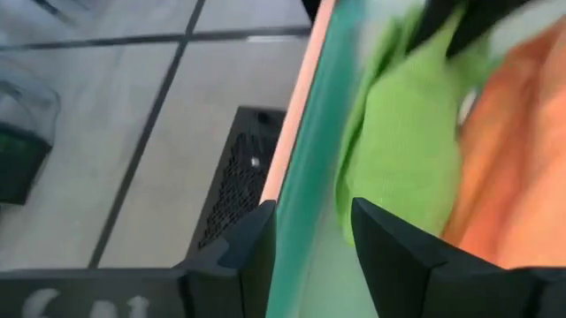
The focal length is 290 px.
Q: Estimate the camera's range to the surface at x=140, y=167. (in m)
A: 1.58 m
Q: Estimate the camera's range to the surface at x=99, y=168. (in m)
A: 1.72 m
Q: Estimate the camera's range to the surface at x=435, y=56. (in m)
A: 0.18 m
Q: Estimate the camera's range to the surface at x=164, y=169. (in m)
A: 1.50 m
